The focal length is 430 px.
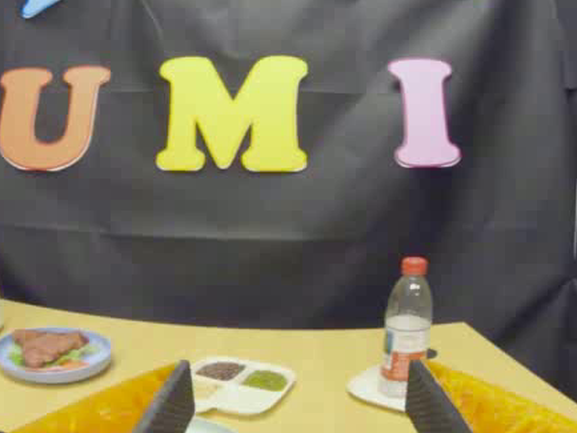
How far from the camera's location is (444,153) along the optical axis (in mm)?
979

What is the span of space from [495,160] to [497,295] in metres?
0.39

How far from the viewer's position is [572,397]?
838mm

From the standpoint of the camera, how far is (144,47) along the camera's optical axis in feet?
3.05

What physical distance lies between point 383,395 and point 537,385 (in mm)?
233

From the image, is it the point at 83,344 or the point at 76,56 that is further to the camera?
the point at 76,56

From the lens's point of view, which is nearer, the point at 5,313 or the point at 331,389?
the point at 331,389

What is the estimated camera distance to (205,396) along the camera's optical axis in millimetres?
515

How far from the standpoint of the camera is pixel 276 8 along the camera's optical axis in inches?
37.06

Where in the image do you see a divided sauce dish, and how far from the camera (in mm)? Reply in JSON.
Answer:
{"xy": [241, 383], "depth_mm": 563}

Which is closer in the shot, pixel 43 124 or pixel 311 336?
pixel 311 336

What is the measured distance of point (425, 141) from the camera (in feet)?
3.21

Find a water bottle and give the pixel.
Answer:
[405,325]

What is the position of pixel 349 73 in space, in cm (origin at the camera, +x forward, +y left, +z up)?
(96.6, -14.4, 38.8)

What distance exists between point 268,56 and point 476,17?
1.836 feet

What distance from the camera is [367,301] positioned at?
1002mm

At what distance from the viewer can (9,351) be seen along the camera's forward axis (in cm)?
52.4

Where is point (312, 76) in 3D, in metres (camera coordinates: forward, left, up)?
(0.965, -0.054, 0.377)

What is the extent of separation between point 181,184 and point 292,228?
278mm
